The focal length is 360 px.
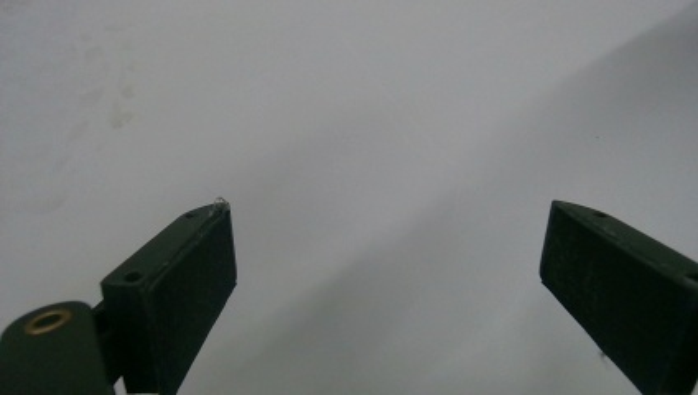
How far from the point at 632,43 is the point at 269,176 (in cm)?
23.1

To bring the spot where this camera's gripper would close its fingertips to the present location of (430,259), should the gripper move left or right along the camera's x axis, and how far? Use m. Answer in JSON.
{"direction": "right", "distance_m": 0.024}

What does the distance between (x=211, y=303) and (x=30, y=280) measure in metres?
0.120

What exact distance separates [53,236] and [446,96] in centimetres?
20.4

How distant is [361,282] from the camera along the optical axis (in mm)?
142

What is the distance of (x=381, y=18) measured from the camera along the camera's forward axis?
238mm

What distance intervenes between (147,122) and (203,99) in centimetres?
3.2

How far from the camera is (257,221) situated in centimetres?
15.9

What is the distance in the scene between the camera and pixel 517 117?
187mm

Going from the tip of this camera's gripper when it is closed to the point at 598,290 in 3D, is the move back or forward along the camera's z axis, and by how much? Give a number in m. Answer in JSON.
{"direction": "back", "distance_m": 0.035}

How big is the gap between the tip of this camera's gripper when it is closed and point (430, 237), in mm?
46

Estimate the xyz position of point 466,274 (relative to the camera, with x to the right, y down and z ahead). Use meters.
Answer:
(0.047, 0.030, 0.142)

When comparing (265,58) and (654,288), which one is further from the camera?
(265,58)

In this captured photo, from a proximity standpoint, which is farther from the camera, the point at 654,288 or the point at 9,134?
the point at 9,134

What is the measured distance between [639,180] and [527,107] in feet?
0.203

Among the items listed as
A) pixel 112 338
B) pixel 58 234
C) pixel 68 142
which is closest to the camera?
pixel 112 338

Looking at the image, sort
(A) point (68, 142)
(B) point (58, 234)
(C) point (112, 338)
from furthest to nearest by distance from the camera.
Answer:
(A) point (68, 142) → (B) point (58, 234) → (C) point (112, 338)

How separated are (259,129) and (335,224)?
0.233 feet

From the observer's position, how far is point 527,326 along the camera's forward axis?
0.429 ft

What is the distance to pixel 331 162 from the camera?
0.176 m

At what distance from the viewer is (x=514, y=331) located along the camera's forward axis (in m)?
0.130

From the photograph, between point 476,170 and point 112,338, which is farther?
point 476,170

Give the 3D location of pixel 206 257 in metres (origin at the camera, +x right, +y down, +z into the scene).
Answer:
(-0.033, 0.014, 0.081)

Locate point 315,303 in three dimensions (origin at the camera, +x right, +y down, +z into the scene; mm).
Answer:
(-13, 41, 138)

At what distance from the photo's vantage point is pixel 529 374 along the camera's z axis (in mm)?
122

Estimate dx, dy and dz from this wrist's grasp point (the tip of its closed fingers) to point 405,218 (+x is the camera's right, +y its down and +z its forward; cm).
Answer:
(1.5, 0.1, 4.4)

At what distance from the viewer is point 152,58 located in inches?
8.84
